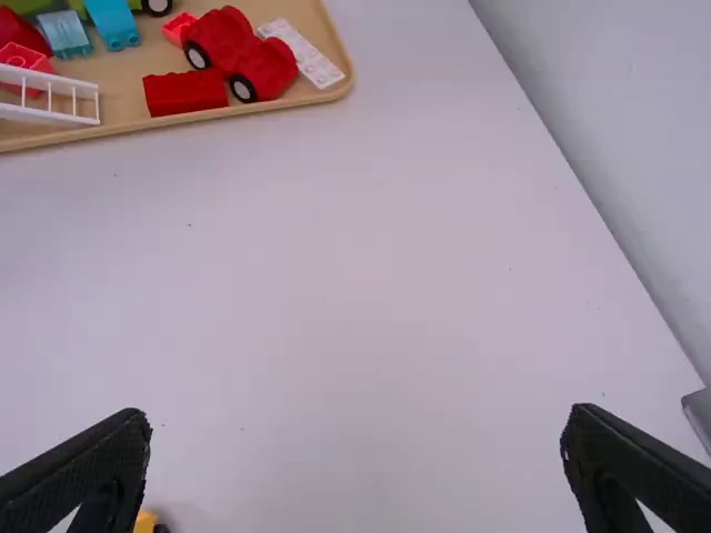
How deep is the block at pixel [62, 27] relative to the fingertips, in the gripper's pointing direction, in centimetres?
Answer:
About 35.1 centimetres
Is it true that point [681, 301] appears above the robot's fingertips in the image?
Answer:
Yes
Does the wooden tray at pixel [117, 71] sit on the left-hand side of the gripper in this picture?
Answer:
Yes
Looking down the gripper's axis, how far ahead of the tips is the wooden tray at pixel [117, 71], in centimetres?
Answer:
About 34.9 centimetres
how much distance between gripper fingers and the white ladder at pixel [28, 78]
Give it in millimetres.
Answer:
About 388 millimetres
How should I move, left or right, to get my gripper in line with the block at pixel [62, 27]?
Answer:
Left
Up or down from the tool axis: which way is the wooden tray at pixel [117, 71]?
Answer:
Up
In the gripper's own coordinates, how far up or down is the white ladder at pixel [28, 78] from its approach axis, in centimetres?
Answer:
Up: 6.2 centimetres
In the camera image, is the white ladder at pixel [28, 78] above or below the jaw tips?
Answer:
Above
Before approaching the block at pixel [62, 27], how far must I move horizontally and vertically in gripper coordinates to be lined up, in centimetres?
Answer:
Left: 25.3 centimetres; up: 10.0 centimetres
